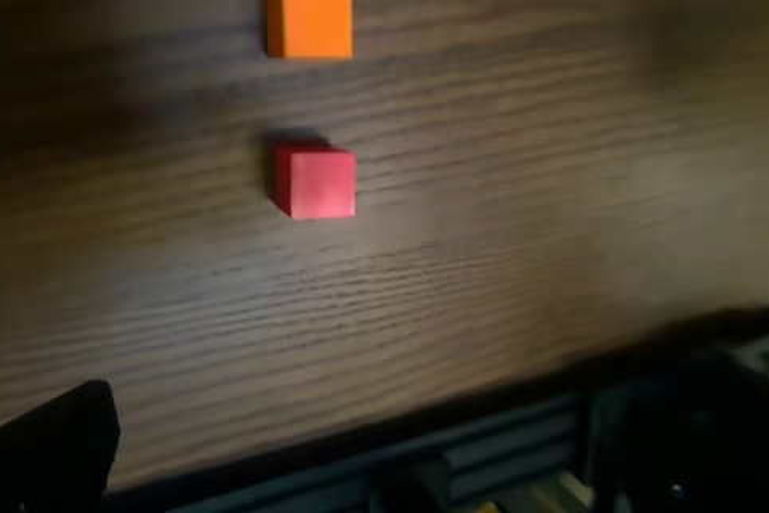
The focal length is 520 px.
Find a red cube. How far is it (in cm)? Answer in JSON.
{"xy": [314, 167], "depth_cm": 19.6}
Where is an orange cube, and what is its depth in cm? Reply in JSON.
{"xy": [308, 2], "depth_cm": 18.1}
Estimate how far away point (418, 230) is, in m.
0.254
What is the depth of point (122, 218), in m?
0.200
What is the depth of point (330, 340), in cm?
25.0
